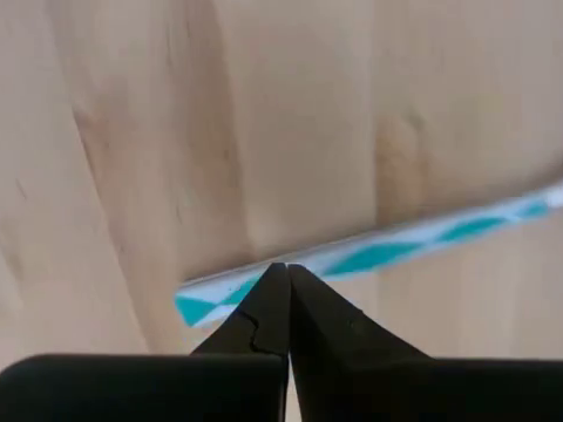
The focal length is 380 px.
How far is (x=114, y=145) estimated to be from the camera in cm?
12.0

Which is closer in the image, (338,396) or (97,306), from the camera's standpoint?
(338,396)

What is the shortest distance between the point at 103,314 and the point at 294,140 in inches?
3.92

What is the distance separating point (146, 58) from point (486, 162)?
104 mm

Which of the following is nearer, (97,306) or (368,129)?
(368,129)

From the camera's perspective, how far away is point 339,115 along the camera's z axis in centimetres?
11.4

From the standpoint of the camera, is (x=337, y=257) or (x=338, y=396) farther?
(x=337, y=257)

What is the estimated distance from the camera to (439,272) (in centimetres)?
13.0

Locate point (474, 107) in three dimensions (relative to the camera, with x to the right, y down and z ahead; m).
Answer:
(0.054, -0.029, 0.111)

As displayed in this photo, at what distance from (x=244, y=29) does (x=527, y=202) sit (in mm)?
98

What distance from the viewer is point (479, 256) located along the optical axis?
0.128 m

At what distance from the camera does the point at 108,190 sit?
126mm

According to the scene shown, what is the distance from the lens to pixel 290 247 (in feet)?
0.427

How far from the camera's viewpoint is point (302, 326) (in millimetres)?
83

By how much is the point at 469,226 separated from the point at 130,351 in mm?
132

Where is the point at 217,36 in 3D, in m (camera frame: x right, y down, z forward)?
(-0.018, -0.049, 0.108)

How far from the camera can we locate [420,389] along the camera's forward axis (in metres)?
0.039

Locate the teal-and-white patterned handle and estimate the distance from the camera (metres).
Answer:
[413,239], 0.126 metres
